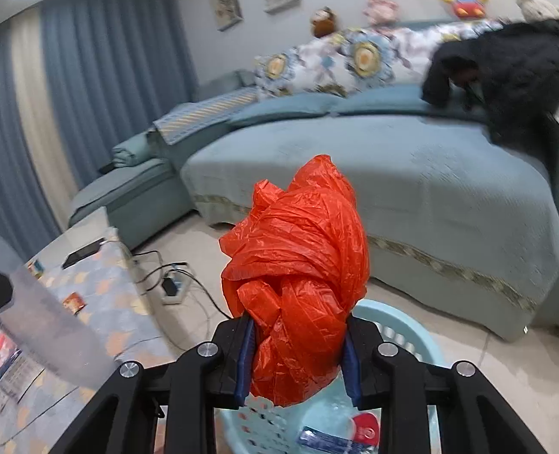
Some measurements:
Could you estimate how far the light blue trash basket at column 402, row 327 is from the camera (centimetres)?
Estimated at 29.7cm.
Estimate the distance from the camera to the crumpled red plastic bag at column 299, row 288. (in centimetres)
It's roughly 9.2cm from the lens.
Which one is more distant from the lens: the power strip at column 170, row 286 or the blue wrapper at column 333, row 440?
That's the power strip.
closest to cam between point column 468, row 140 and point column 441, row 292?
Point column 468, row 140 is closer.
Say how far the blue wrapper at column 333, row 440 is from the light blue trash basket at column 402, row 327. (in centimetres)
About 25.2cm, straight-line.
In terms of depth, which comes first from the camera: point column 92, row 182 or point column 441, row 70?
It looks like point column 441, row 70 is nearer.
